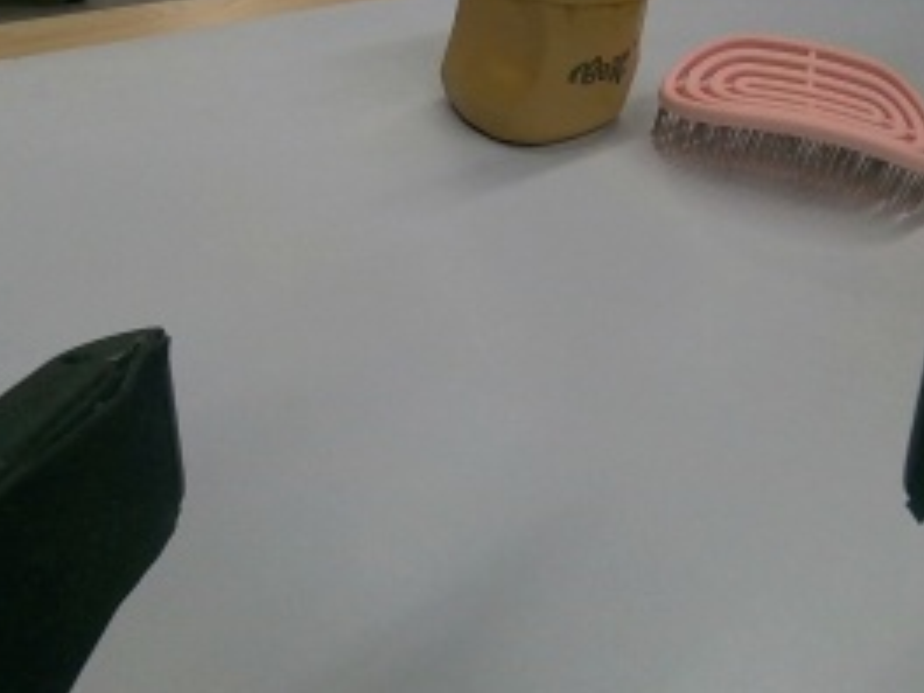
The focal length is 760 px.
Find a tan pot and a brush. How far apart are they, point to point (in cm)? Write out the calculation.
Tan pot: pixel (547, 26), depth ≈ 28.8 cm
Brush: pixel (789, 110), depth ≈ 30.0 cm
Difference across the image ≈ 10.1 cm
Depth difference = 30.0 − 28.8 = 1.2 cm
Straight-line distance = √(difference across the image² + depth difference²) = √(10.1² + 1.2²) = 10.2 cm
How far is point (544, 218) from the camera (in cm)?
28.2
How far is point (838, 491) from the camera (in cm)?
19.8
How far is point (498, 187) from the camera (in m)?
0.296
